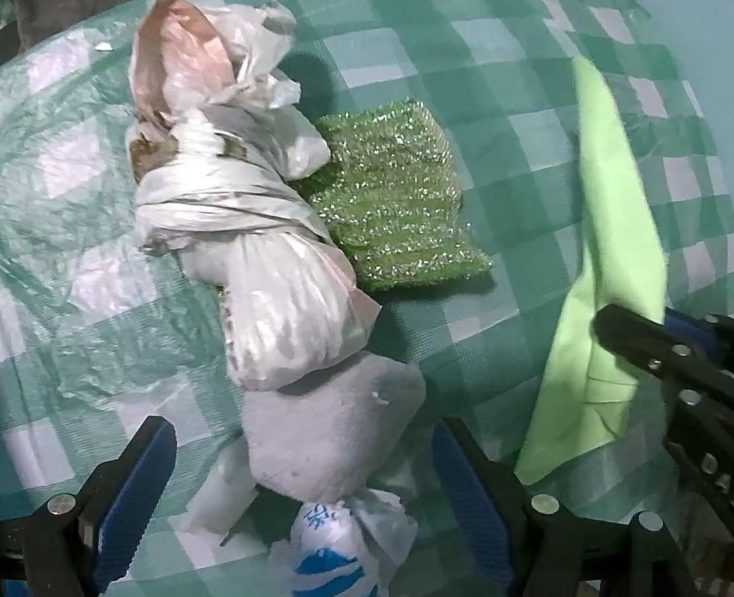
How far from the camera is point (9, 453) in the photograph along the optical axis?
123 millimetres

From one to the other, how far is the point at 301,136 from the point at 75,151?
10.4 cm

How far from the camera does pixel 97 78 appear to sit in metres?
0.138

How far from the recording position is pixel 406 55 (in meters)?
0.170

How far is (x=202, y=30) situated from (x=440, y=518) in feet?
0.730

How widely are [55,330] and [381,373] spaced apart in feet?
0.440

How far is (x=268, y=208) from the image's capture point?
0.349ft

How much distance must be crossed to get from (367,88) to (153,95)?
0.308 feet

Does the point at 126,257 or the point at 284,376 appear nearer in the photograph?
the point at 284,376

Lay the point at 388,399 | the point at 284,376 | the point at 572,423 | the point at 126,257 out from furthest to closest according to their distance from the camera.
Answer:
the point at 572,423, the point at 126,257, the point at 388,399, the point at 284,376

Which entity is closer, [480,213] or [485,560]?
[485,560]

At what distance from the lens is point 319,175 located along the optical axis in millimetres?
143

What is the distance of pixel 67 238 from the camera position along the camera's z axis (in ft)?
0.442

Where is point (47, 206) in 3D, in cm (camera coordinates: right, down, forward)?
(-13.6, -4.2, 13.2)

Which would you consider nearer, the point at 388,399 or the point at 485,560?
the point at 485,560

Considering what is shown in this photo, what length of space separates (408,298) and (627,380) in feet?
0.361

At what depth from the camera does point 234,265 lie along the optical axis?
0.105 metres

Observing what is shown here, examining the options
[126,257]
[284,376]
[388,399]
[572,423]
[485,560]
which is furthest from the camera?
[572,423]

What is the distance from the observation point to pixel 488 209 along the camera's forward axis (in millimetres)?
175

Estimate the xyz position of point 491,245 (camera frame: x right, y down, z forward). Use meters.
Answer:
(0.056, -0.023, 0.175)

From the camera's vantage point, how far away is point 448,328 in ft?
0.555

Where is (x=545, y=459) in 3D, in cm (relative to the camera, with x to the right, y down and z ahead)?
(8.8, 7.4, 17.0)

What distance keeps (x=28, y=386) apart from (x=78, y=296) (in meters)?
0.050
